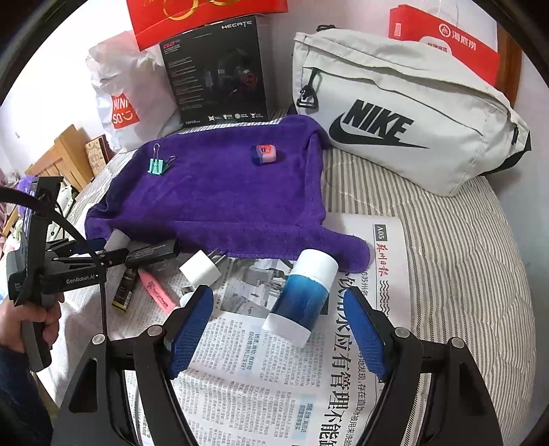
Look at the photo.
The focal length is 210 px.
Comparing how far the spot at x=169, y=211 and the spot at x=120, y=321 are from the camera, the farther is the spot at x=169, y=211.
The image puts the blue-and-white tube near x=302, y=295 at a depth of 0.149 m.
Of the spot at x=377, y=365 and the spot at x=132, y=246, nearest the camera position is the spot at x=377, y=365.
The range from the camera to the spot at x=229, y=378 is 0.138 m.
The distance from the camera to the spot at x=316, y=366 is 0.141 m.
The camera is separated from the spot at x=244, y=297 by 0.186 m.
